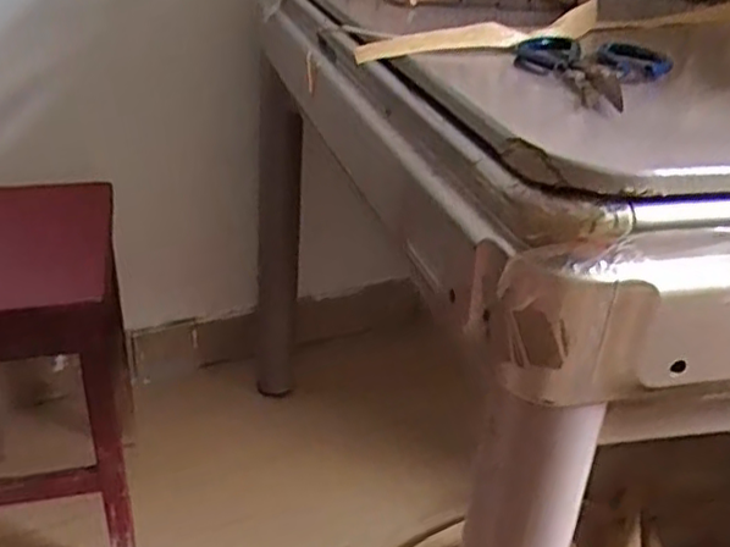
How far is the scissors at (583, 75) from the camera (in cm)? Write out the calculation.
Edges: (513, 50), (670, 70)
True span across the view ≈ 10.2 cm
Span in the image = √((670 − 513)² + (70 − 50)²) = 158 px
Focal length ≈ 770 px
Distance from the camera = focal length × true span / span in the image = 770 × 10.2 / 158 = 49.7 cm
